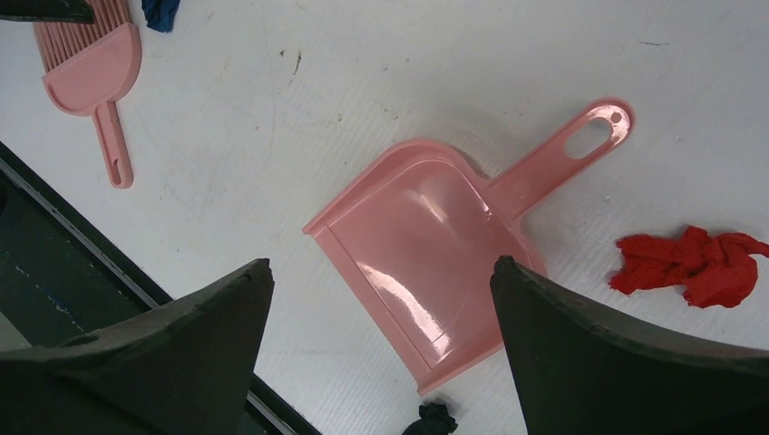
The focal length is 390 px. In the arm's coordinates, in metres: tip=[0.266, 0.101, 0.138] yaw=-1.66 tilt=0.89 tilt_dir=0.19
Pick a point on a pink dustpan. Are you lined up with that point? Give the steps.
Pink dustpan: pixel (414, 231)
Going straight down, the gripper lands at: (440, 238)
Error right in the image ≈ -0.017 m
Error up in the image ≈ 0.004 m
Image right, in the arm's axes = (cos(yaw), sin(yaw)) = (cos(-1.66), sin(-1.66)) = (-0.089, -0.996)
Image up, in the arm's axes = (-sin(yaw), cos(yaw)) = (0.996, -0.089)
Move = error right × image right + error up × image up = -0.017 × (-0.089, -0.996) + 0.004 × (0.996, -0.089) = (0.005, 0.017) m
Goal = tip + move = (0.266, 0.101) + (0.005, 0.017) = (0.271, 0.118) m
Length of the move = √(0.005² + 0.017²) = 0.018 m
Lined up (within 0.02 m)? 0.018 < 0.02, so yes
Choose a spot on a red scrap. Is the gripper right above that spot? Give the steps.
Red scrap: pixel (700, 262)
Going straight down, the gripper lands at: (440, 238)
Error right in the image ≈ 0.141 m
Error up in the image ≈ -0.008 m
Image right, in the arm's axes = (cos(yaw), sin(yaw)) = (cos(-1.66), sin(-1.66)) = (-0.089, -0.996)
Image up, in the arm's axes = (-sin(yaw), cos(yaw)) = (0.996, -0.089)
Move = error right × image right + error up × image up = 0.141 × (-0.089, -0.996) + (-0.008) × (0.996, -0.089) = (-0.021, -0.140) m
Goal = tip + move = (0.266, 0.101) + (-0.021, -0.140) = (0.245, -0.039) m
Length of the move = √((-0.021)² + (-0.140)²) = 0.142 m
Lined up (within 0.02 m)? 0.142 ≥ 0.02, so no
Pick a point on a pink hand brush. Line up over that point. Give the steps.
Pink hand brush: pixel (92, 53)
Going straight down, the gripper lands at: (440, 238)
Error right in the image ≈ -0.322 m
Error up in the image ≈ 0.162 m
Image right, in the arm's axes = (cos(yaw), sin(yaw)) = (cos(-1.66), sin(-1.66)) = (-0.089, -0.996)
Image up, in the arm's axes = (-sin(yaw), cos(yaw)) = (0.996, -0.089)
Move = error right × image right + error up × image up = -0.322 × (-0.089, -0.996) + 0.162 × (0.996, -0.089) = (0.190, 0.306) m
Goal = tip + move = (0.266, 0.101) + (0.190, 0.306) = (0.456, 0.407) m
Length of the move = √(0.190² + 0.306²) = 0.360 m
Lined up before the move (within 0.02 m)? 0.360 ≥ 0.02, so no
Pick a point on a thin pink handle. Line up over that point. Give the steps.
Thin pink handle: pixel (105, 113)
Going straight down, the gripper lands at: (440, 238)
Error right in the image ≈ -0.310 m
Error up in the image ≈ 0.107 m
Image right, in the arm's axes = (cos(yaw), sin(yaw)) = (cos(-1.66), sin(-1.66)) = (-0.089, -0.996)
Image up, in the arm's axes = (-sin(yaw), cos(yaw)) = (0.996, -0.089)
Move = error right × image right + error up × image up = -0.310 × (-0.089, -0.996) + 0.107 × (0.996, -0.089) = (0.134, 0.299) m
Goal = tip + move = (0.266, 0.101) + (0.134, 0.299) = (0.400, 0.400) m
Length of the move = √(0.134² + 0.299²) = 0.328 m
Lined up before the move (within 0.02 m)? 0.328 ≥ 0.02, so no
